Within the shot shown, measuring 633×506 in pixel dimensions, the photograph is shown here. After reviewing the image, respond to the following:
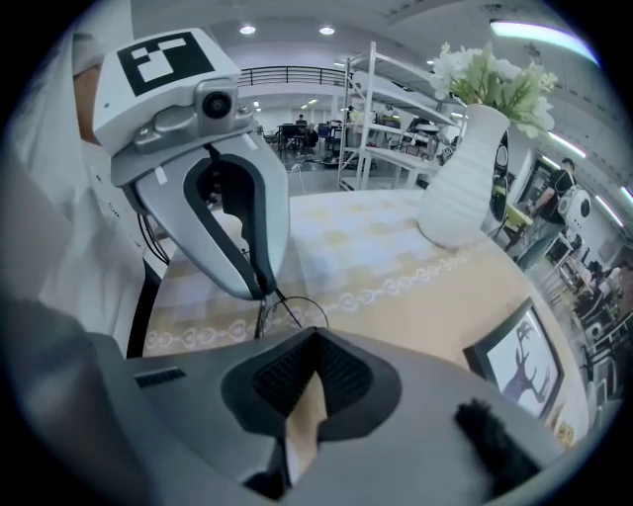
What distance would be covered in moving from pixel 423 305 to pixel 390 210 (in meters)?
0.197

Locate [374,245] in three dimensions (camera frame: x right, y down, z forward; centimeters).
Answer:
(7.3, -1.1, 19.2)

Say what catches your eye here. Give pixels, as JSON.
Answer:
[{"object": "glasses", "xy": [297, 310]}]

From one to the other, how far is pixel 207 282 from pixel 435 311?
9.83 inches

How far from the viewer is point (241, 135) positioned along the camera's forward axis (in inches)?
3.97

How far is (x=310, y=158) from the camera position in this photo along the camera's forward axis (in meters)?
2.645

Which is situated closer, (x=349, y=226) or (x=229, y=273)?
(x=229, y=273)

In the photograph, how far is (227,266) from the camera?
90 millimetres

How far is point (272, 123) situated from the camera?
11.151ft

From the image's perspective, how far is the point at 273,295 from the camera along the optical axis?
0.138 meters

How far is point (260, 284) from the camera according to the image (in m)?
0.102

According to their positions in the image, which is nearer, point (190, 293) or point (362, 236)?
point (190, 293)

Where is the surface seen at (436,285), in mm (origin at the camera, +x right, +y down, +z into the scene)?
(138, 37, 147)

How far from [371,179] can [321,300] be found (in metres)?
2.728

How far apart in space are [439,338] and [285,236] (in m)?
0.166

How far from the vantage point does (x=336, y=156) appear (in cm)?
236.8

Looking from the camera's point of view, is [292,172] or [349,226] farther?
[292,172]

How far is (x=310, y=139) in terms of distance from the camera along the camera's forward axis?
3.092 meters
